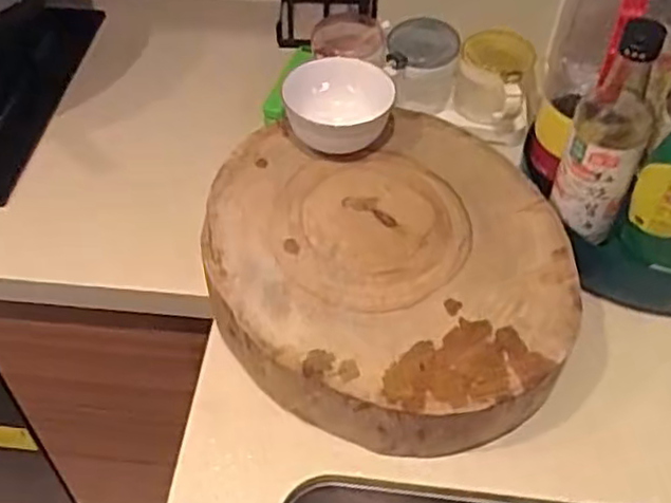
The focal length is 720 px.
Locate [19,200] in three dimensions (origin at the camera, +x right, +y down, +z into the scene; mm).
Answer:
(-347, -56, 772)

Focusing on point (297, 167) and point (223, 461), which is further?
point (297, 167)

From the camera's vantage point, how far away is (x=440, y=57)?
2.738ft

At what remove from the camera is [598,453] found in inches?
24.66

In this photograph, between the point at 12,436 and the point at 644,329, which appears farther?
the point at 12,436

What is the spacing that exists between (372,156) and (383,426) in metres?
0.280

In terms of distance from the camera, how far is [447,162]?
2.403 feet

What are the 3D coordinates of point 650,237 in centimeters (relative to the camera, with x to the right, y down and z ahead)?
(27.3, -1.3, 63.9)

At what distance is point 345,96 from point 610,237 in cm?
29.0

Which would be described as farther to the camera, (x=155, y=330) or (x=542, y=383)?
(x=155, y=330)

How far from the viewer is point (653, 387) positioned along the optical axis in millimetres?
681

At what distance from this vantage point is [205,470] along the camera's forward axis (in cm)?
60.7

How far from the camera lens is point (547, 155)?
754 millimetres

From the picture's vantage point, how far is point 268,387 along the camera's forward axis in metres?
0.629

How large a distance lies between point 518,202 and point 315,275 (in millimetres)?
215

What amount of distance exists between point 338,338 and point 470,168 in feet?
0.816

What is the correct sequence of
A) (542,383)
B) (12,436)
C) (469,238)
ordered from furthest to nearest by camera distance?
(12,436) → (469,238) → (542,383)

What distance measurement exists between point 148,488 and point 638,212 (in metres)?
0.789

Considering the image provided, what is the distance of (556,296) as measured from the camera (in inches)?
24.36

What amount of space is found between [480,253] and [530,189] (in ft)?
0.328

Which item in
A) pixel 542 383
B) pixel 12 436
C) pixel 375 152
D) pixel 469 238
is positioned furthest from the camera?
pixel 12 436

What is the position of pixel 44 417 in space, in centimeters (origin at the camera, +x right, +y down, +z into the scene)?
(-39.7, 22.7, 96.9)

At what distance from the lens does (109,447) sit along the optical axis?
1.002 meters
